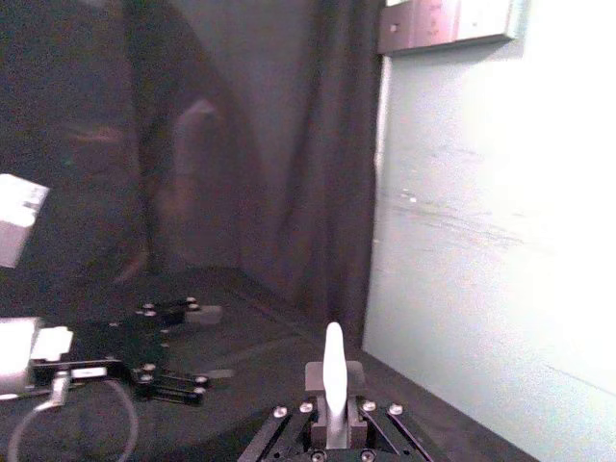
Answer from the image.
Let me check the distance from the handle at 334,368 to the point at 557,406. Tell me briefly. About 0.695 m, straight-line.
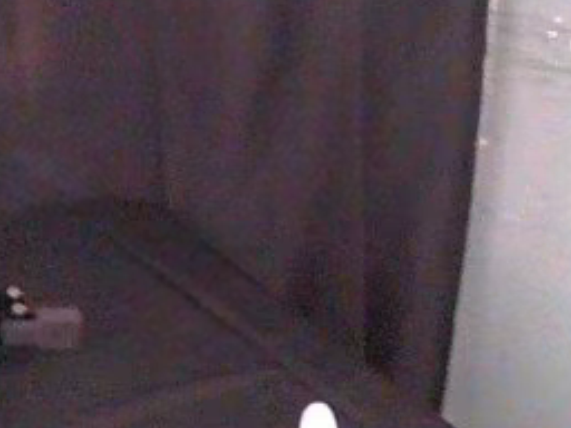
Let me check the distance from the point at 117,244 to the point at 320,284. Tell me briefly. About 0.254 m, straight-line.
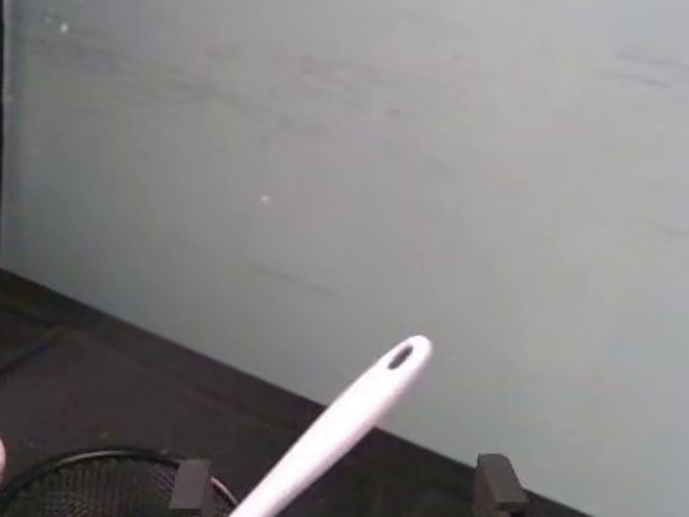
Let me check the distance from the spoon at 317,444 to the point at 500,105. Tell me briefly. About 0.545 m, straight-line.
